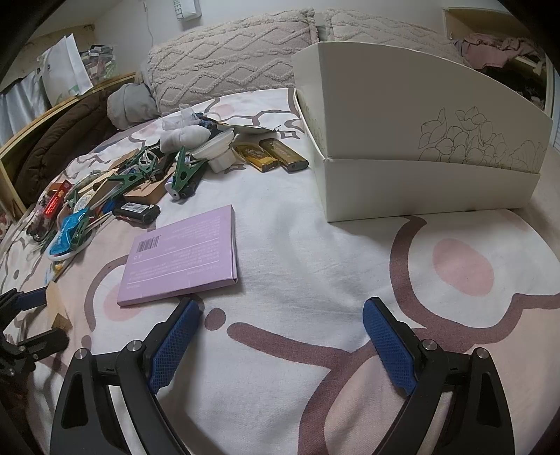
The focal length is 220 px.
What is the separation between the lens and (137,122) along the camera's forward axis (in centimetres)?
71.3

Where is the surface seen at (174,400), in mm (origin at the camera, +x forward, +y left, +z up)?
(73, 51, -76)

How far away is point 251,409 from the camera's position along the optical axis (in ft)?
0.23

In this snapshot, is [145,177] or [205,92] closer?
[145,177]

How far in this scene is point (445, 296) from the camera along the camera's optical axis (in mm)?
88

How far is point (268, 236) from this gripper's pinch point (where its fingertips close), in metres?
0.04

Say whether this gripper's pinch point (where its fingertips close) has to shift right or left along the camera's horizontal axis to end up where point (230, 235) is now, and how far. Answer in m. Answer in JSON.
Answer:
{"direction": "left", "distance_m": 0.034}

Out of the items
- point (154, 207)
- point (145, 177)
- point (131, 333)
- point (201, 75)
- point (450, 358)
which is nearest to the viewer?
point (450, 358)

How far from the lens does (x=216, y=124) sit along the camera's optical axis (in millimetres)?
252

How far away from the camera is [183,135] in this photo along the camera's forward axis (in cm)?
21.0

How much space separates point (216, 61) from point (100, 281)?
0.78m

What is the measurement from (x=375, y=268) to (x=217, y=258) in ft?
0.30

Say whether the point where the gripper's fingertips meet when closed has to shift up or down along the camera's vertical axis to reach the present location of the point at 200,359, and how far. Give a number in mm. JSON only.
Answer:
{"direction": "down", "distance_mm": 21}

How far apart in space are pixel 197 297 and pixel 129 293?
0.184ft

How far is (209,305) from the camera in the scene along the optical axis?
0.360ft

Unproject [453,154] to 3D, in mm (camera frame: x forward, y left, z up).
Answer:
(102, -116, 58)

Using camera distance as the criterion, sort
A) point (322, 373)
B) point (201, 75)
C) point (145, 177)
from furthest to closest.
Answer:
point (201, 75)
point (145, 177)
point (322, 373)

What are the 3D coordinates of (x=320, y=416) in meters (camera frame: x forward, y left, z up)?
(0.063, -0.015, -0.069)

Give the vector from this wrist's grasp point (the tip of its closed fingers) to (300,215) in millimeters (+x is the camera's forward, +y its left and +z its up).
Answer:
(26, -12, 55)

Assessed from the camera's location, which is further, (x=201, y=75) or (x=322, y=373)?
(x=201, y=75)

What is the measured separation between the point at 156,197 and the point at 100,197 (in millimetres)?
109

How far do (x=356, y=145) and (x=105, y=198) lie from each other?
0.27m

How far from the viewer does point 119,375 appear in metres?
0.05

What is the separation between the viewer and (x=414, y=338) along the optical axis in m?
0.07

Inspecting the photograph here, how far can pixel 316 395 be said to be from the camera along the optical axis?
71mm

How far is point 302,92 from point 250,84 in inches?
23.01

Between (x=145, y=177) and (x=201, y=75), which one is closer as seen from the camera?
(x=145, y=177)
